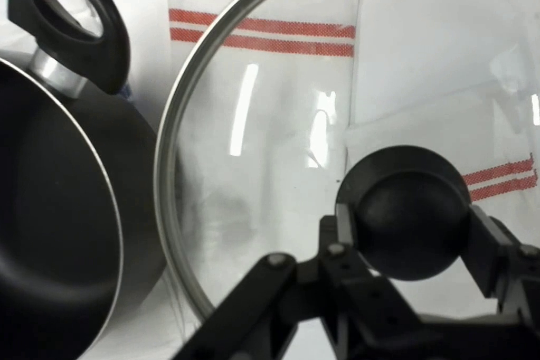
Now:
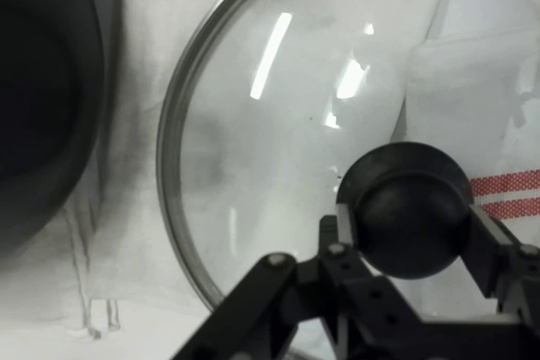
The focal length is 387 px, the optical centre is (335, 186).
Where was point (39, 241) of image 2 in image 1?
[148, 295]
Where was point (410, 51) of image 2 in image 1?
[343, 133]
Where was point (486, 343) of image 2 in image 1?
on the gripper
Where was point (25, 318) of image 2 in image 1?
[146, 349]
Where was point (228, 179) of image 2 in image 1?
[255, 231]
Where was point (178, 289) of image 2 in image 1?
hidden
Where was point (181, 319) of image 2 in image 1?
hidden
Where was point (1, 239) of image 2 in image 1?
[140, 292]
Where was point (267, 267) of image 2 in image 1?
on the gripper
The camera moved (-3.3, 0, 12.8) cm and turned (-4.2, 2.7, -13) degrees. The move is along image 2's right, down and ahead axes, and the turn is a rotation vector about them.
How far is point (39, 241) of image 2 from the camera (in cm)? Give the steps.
Match in image 1: (148, 295)
Lens distortion: small
Corrected for the turn = (148, 295) rotated by (4.2, -2.7, 13) degrees = (111, 220)
Parallax in x = 111 - 39 = 72 px
Pixels from centre = 111 - 335 = -224 px
Depth = (focal length × move right - pixels from centre × move ahead) / parallax = (387 × (-3.3) - (-224) × 12.8) / 72 = (-1277.1 - (-2867.2)) / 72 = 1590.1 / 72 = 22.1 cm
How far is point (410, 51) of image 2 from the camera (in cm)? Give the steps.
Match in image 1: (343, 133)
Lens distortion: small
Corrected for the turn = (343, 133) rotated by (4.2, -2.7, 13) degrees = (340, 105)
Parallax in x = 340 - 410 = -70 px
Pixels from centre = 340 - 335 = 5 px
Depth = (focal length × move right - pixels from centre × move ahead) / parallax = (387 × (-3.3) - 5 × 12.8) / (-70) = (-1277.1 - 64) / (-70) = -1341.1 / (-70) = 19.2 cm
